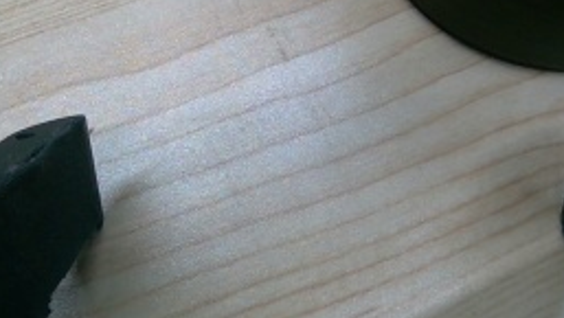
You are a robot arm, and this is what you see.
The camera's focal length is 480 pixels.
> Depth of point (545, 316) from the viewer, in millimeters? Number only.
91
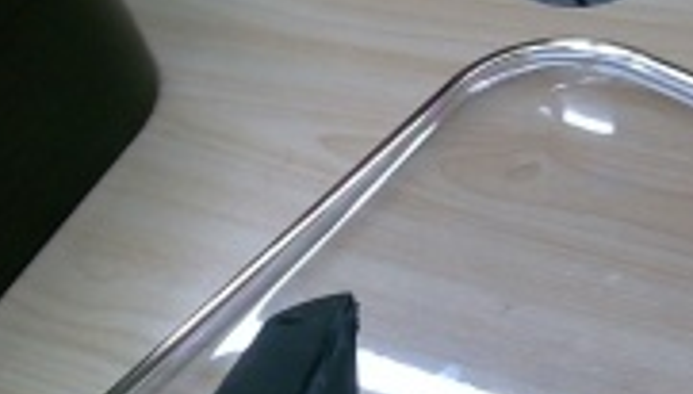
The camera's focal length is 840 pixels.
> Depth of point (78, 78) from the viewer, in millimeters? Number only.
249
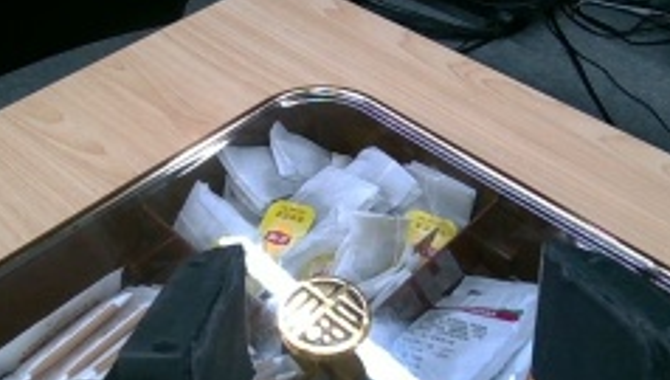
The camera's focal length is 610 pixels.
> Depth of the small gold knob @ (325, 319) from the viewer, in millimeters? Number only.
213
